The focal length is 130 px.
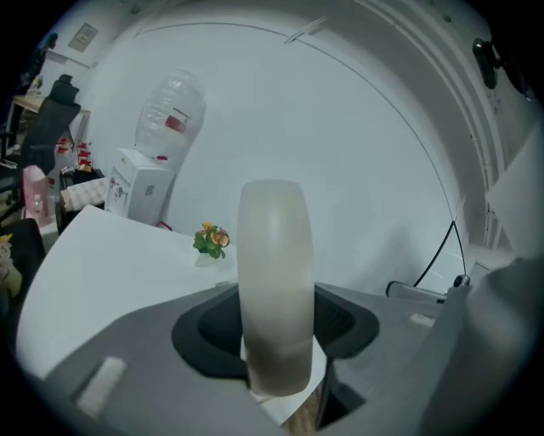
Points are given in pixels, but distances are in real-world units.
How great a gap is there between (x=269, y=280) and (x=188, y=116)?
868 mm

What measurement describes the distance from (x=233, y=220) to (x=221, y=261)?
345 millimetres

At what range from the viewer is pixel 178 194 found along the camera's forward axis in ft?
2.343

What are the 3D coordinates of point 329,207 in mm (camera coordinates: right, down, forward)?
(329, -66, 723)

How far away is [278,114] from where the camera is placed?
608mm

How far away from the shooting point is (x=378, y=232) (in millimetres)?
758

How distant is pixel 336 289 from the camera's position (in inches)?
2.85

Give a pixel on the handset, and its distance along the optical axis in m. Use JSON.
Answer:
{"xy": [274, 256], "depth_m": 0.072}

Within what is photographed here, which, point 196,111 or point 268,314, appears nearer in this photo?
point 268,314

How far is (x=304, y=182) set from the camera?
2.279 feet

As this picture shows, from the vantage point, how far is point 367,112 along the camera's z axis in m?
0.579

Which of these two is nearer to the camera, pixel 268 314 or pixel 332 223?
pixel 268 314

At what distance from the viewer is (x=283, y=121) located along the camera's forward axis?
0.618 metres

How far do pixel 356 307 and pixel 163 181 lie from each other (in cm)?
93.7

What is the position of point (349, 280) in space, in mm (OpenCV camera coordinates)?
(582, 476, 846)

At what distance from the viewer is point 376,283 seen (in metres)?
0.861

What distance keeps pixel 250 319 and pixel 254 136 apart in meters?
0.776

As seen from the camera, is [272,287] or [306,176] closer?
[272,287]
